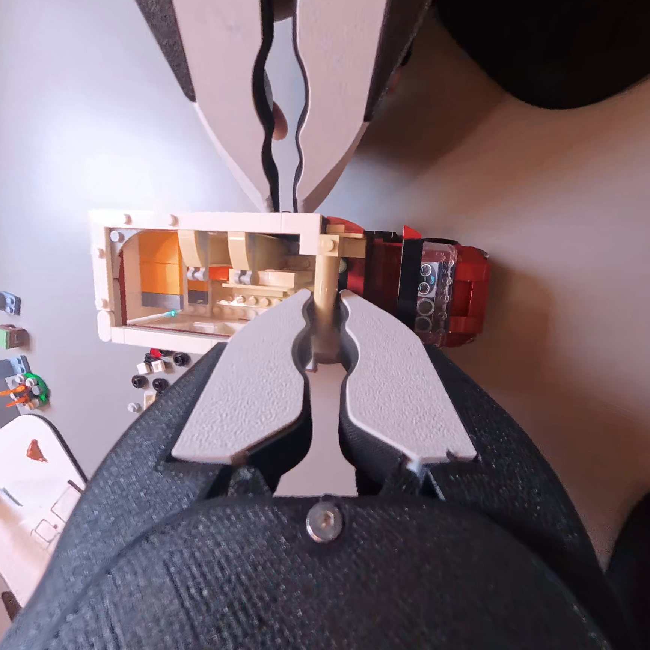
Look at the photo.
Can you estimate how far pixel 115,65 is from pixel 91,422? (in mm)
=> about 268mm
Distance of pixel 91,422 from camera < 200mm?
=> no
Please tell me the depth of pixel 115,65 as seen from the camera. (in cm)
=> about 19.6cm
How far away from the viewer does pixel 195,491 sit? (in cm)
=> about 5.9cm
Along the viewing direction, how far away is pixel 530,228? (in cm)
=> about 15.9cm
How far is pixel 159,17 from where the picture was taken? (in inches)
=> about 3.5in
